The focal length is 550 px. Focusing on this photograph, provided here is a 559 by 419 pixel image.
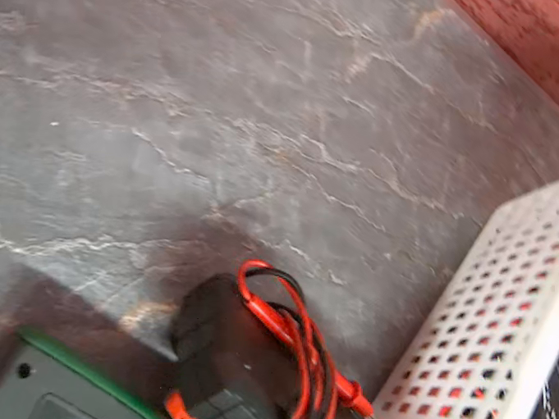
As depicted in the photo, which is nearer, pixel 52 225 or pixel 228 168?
pixel 52 225

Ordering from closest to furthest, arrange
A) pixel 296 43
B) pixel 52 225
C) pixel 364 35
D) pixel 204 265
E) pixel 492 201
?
1. pixel 52 225
2. pixel 204 265
3. pixel 296 43
4. pixel 364 35
5. pixel 492 201

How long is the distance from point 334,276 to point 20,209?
0.585 feet

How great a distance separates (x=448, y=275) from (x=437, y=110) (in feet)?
0.334

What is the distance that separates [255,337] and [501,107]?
289mm

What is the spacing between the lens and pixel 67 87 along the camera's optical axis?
23.6 centimetres

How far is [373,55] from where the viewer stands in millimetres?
358

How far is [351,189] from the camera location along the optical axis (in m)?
0.340

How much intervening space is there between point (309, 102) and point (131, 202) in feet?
0.407

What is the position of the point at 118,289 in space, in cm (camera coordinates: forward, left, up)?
(24.7, 7.5, -3.4)

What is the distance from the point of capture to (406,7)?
38.0 centimetres

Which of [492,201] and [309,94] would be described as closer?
[309,94]

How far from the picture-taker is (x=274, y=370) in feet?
0.758

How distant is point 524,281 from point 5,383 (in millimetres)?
258

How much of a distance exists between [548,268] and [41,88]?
0.262 metres

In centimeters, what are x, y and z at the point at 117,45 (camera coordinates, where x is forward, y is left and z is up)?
(25.2, 7.8, 7.4)

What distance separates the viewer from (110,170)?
0.247 m

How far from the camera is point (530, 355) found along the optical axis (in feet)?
0.819

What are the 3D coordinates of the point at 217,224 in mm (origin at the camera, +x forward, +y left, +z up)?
(281, 33, -7)

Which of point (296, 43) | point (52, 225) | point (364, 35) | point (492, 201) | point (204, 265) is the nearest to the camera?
point (52, 225)

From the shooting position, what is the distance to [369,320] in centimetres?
34.3

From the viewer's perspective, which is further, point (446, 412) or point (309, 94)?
point (309, 94)

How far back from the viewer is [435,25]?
398 millimetres
